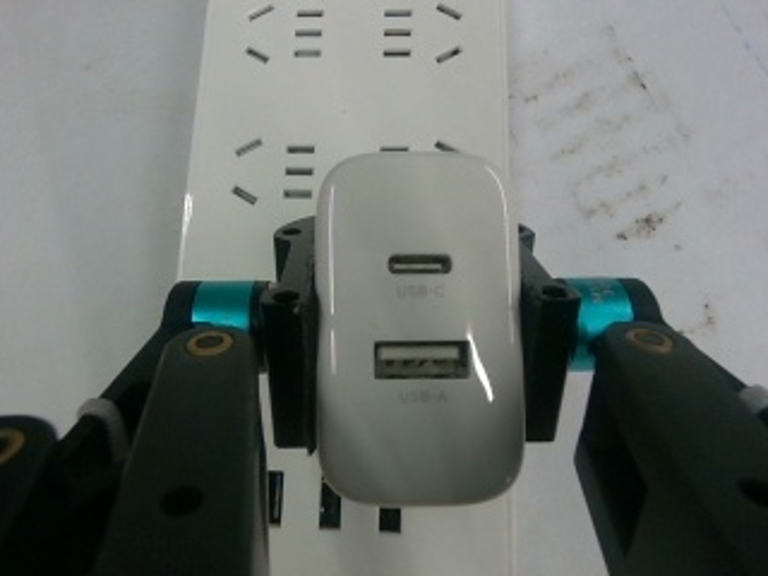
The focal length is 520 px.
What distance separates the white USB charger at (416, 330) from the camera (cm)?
about 8.8 centimeters
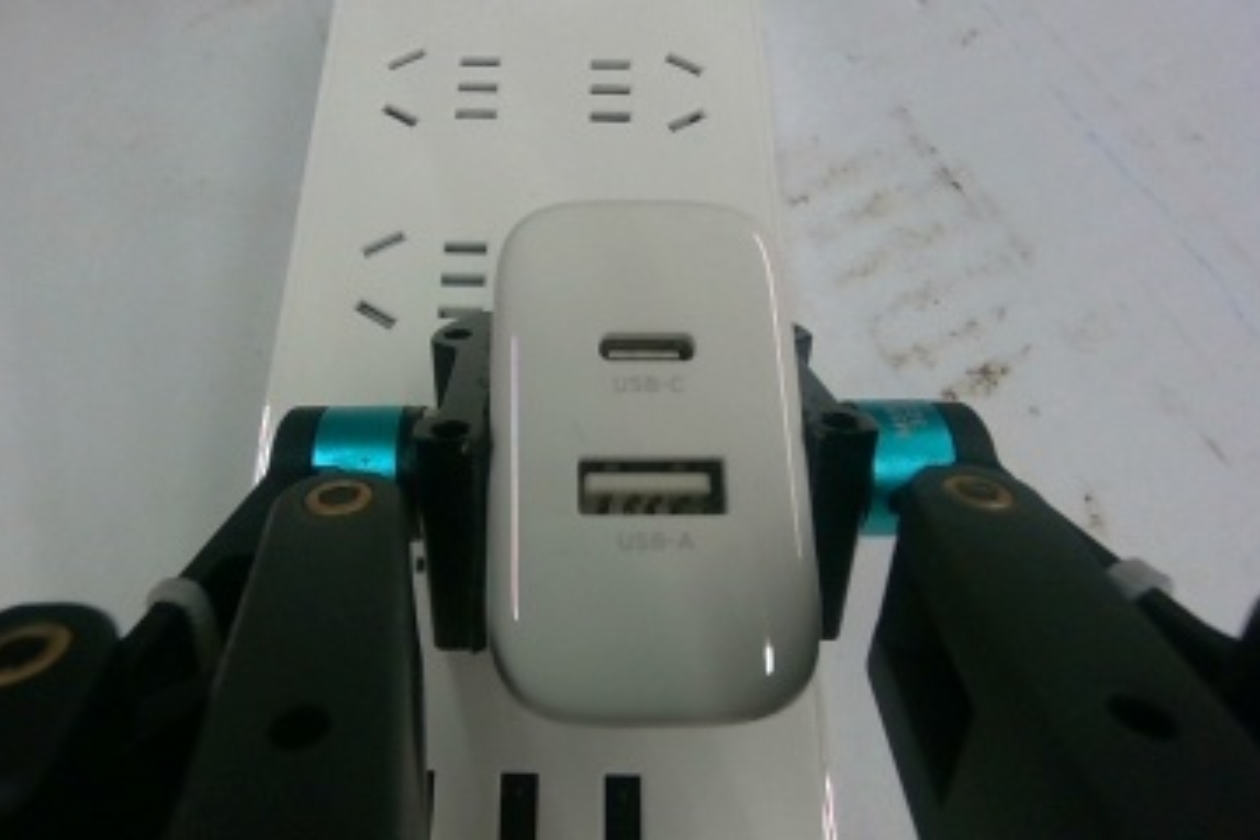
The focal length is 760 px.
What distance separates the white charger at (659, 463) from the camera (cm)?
about 8.1 centimeters
